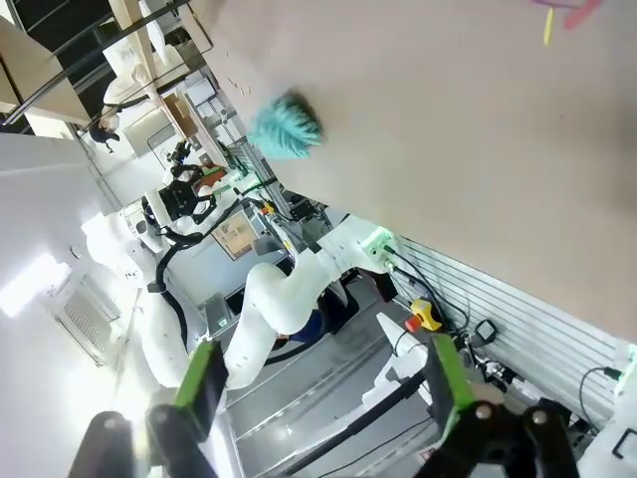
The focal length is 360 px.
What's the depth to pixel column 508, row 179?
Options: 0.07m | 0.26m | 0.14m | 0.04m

0.26m

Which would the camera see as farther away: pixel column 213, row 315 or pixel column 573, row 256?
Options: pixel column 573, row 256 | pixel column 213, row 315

pixel column 213, row 315

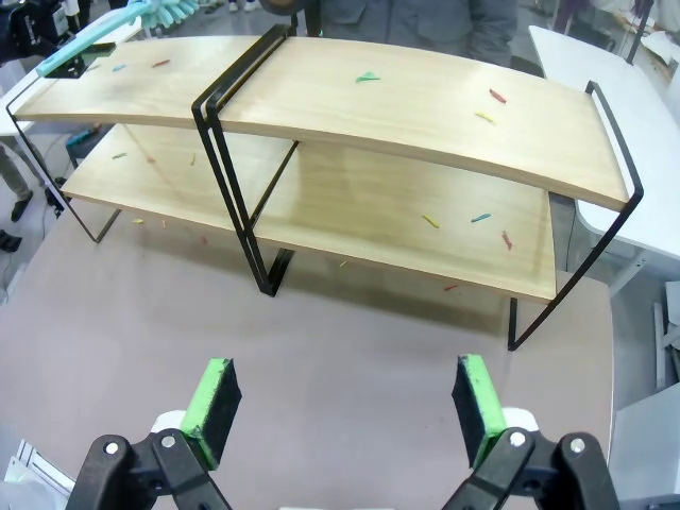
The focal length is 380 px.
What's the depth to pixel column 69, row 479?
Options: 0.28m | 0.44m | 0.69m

0.44m

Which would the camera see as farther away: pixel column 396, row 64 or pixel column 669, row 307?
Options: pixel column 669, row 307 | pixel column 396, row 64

pixel column 669, row 307

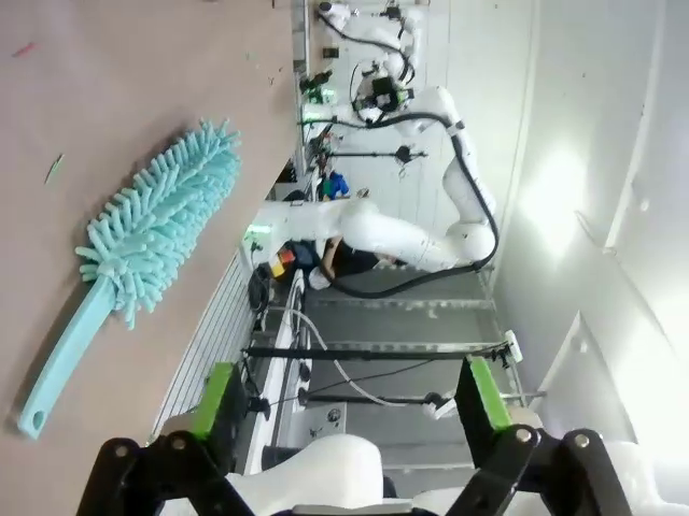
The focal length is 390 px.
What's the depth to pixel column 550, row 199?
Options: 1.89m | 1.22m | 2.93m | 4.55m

2.93m

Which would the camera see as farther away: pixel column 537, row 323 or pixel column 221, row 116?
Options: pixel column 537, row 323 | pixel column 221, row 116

pixel column 537, row 323

